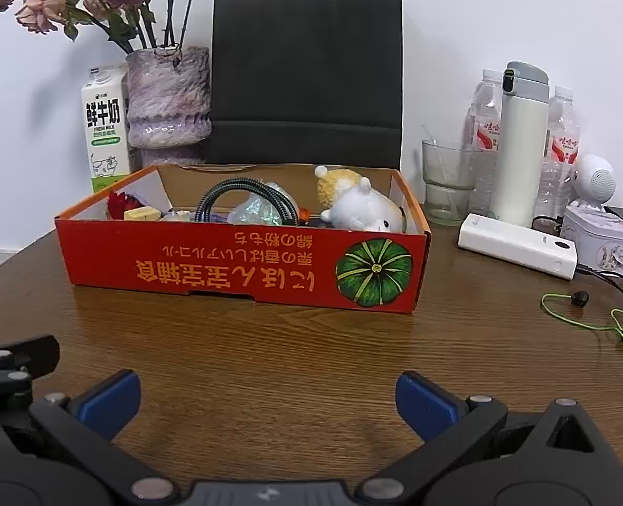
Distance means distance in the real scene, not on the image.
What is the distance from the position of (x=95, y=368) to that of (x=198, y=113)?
1.314 feet

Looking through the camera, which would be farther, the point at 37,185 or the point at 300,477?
the point at 37,185

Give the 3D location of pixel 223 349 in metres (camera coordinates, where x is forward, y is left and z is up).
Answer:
(0.267, 0.062, -0.068)

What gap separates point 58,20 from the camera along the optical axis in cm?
38.5

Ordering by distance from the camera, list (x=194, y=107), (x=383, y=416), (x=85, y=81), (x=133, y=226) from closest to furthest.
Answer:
(x=383, y=416) → (x=133, y=226) → (x=194, y=107) → (x=85, y=81)

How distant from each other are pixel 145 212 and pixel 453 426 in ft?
1.17

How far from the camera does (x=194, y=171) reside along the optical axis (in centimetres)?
51.4

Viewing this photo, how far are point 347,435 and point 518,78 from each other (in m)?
0.44

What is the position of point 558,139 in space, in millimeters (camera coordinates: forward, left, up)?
(508, -390, 181)

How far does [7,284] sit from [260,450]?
35.2cm

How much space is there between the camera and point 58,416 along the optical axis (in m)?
0.07

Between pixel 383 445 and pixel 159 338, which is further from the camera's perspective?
pixel 159 338

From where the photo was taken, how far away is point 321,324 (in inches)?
11.79

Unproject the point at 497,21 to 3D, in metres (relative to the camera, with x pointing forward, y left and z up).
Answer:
(0.494, -0.303, 0.368)

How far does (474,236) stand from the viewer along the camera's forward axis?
43.3 cm

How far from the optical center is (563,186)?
53.4 cm

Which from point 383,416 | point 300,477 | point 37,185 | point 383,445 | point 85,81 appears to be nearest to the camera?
point 300,477

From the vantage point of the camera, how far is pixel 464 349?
27.6 centimetres

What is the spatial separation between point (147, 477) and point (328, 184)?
0.37m

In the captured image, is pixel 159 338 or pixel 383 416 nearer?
pixel 383 416

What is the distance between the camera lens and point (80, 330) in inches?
10.86

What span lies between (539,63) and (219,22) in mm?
498

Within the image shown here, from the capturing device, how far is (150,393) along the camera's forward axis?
221mm
